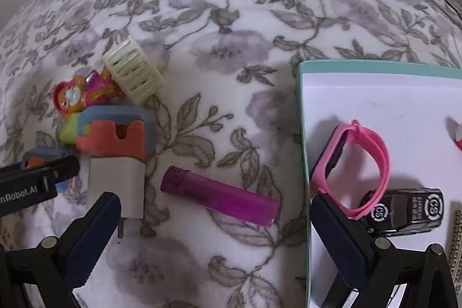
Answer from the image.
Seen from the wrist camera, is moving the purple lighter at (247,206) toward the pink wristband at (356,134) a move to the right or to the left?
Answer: Right.
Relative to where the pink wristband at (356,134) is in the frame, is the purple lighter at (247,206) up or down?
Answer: Down.
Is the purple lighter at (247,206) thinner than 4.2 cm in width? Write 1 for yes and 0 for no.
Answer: 1
